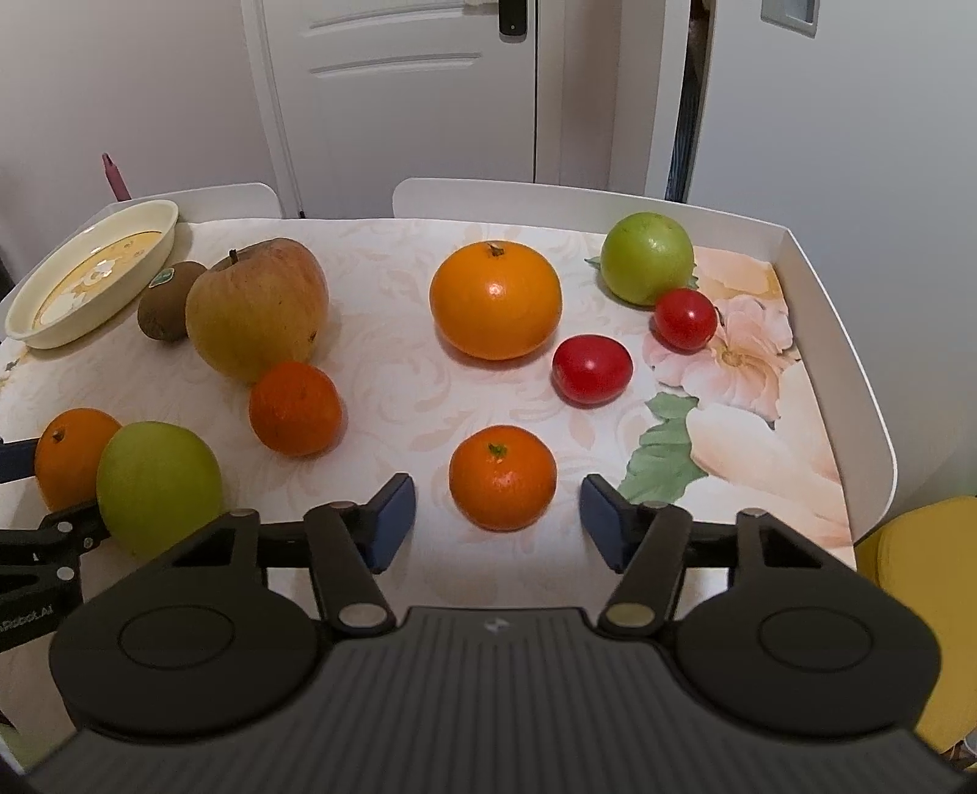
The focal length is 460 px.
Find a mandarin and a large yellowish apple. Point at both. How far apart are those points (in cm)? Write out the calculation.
Mandarin: at (496, 298), depth ≈ 19.1 cm
Large yellowish apple: at (256, 309), depth ≈ 17.3 cm
Offset in the image plane ≈ 10.2 cm
Depth offset = 19.1 − 17.3 = 1.8 cm
Straight-line distance = √(offset in the image plane² + depth offset²) = √(10.2² + 1.8²) = 10.4 cm
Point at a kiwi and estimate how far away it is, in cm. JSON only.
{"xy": [160, 315], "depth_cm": 21.6}
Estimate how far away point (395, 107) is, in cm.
105.1
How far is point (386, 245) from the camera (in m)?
0.296
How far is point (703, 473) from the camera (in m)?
0.172
